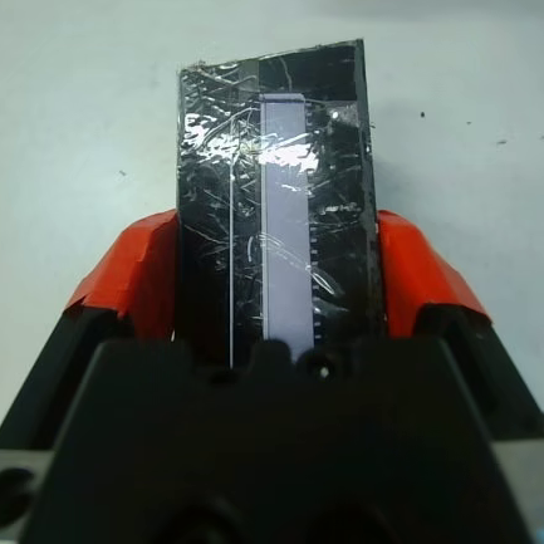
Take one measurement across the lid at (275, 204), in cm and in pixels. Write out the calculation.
Real size ≈ 5.7 cm
Edges: (179, 212), (373, 197)
Size in the image = √((373 − 179)² + (212 − 197)²) = 195 px
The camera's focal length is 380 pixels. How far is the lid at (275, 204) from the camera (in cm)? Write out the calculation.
Distance = focal length × real size / size in the image = 380 × 5.7 / 195 = 11.1 cm
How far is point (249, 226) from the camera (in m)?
0.11
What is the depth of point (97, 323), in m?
0.07
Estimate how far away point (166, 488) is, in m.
0.04
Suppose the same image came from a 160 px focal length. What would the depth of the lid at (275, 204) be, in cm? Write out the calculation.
Distance = focal length × real size / size in the image = 160 × 5.7 / 195 = 4.7 cm
